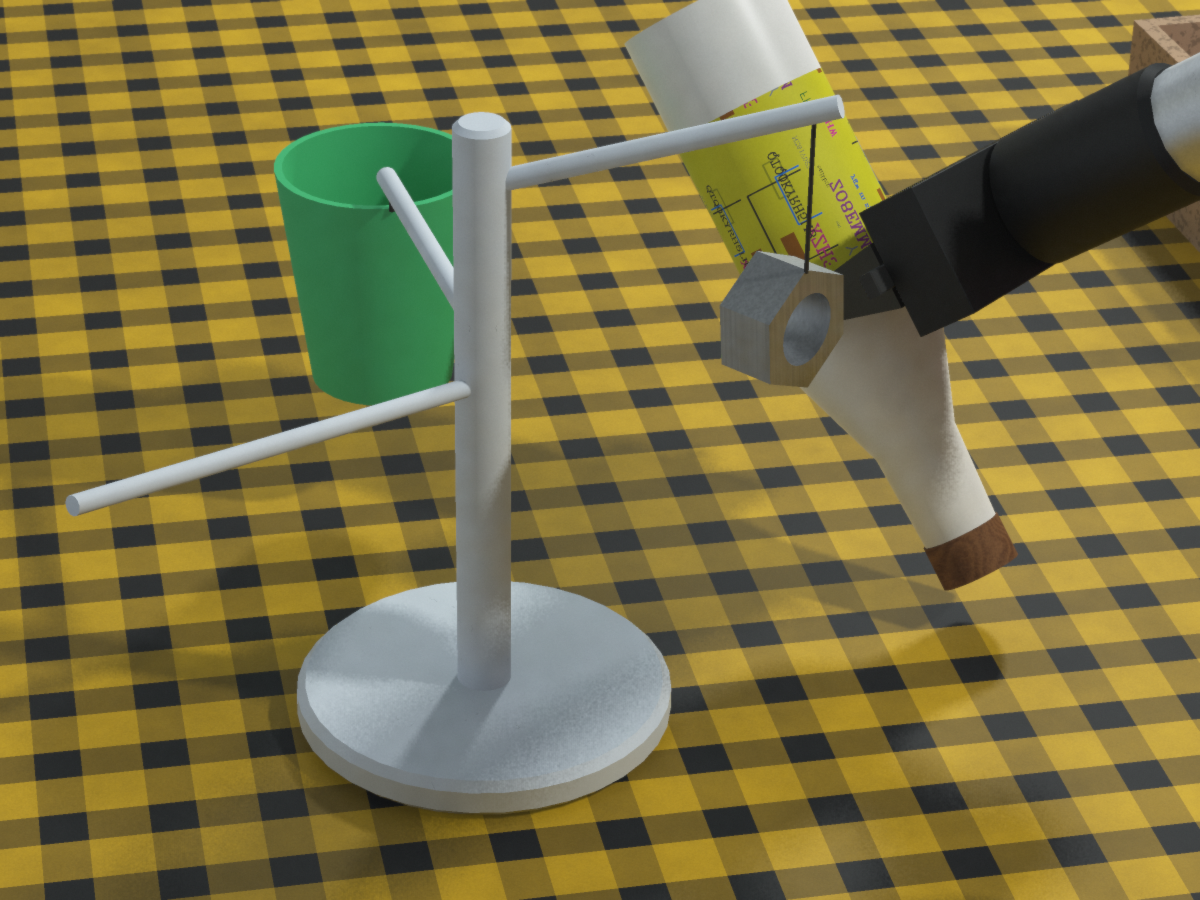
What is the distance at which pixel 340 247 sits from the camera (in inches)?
44.91

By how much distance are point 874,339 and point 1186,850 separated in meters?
0.212

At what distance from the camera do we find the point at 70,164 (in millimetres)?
1492

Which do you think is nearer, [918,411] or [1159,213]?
[1159,213]

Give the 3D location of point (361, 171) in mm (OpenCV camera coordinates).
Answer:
(-92, -107, 1198)

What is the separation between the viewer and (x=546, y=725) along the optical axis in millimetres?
1068

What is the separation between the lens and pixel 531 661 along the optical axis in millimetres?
1102

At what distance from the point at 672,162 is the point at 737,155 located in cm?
39.4

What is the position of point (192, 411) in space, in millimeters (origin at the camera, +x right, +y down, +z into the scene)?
(-168, -16, 1284)

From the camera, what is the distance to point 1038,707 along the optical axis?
1.106m

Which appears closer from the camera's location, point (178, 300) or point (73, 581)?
point (73, 581)

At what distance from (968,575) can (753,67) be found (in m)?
0.199

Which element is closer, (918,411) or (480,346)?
(480,346)

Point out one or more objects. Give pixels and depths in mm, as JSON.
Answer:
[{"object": "cup", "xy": [369, 258], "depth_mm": 1142}]

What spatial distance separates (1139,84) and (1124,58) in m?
0.612

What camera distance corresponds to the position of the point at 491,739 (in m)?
1.060

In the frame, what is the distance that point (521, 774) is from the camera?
104.3cm

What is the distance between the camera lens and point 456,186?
99.4cm
